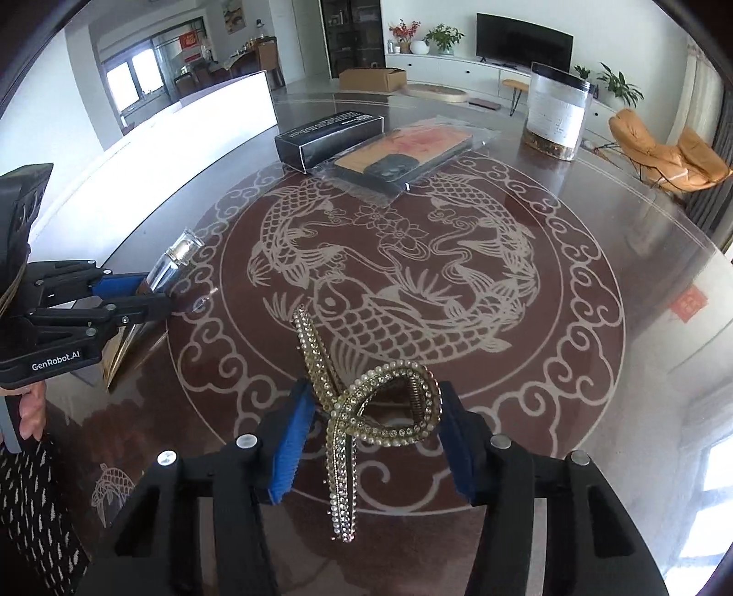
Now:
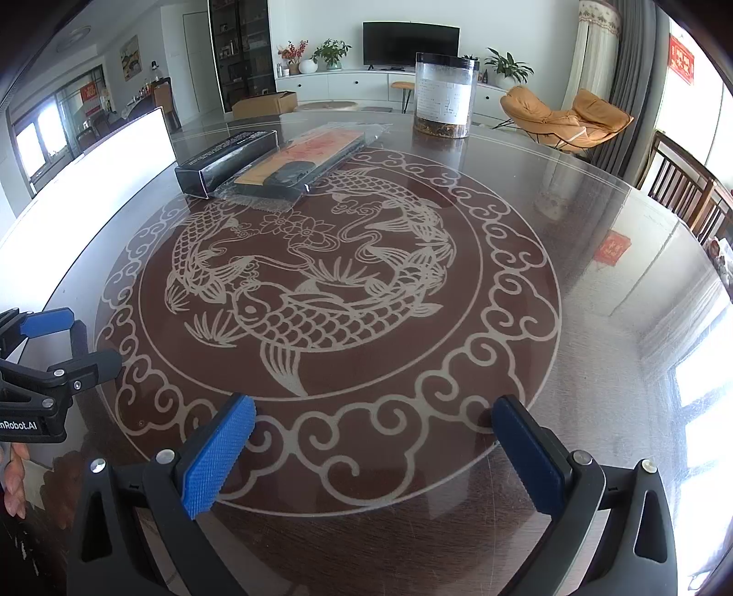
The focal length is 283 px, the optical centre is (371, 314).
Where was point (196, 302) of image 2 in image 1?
[278, 280]
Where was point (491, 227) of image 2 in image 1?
[578, 270]
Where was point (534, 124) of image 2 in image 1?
[638, 153]
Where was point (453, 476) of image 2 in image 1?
[467, 507]
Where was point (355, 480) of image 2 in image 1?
[383, 486]
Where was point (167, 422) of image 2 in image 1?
[227, 388]
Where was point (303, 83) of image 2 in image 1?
[413, 63]
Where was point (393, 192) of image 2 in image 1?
[492, 209]
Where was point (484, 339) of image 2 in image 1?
[539, 389]
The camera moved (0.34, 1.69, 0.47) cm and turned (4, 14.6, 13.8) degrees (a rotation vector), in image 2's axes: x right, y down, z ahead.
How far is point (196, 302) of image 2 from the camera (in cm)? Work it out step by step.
In image 1: (278, 280)
Lens distortion: too large to triangulate
Depth by eye ≈ 14.8 cm
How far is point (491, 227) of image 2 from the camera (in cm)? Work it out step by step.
In image 1: (578, 270)
Lens distortion: too large to triangulate
Depth by eye ≈ 18.9 cm
